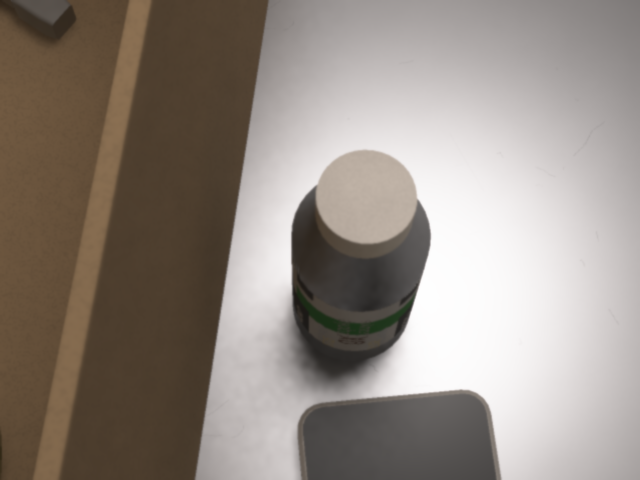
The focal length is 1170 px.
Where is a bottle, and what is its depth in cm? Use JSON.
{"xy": [358, 255], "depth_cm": 34.9}
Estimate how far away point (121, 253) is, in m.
0.237
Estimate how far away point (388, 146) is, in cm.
46.8
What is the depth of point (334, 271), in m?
0.361
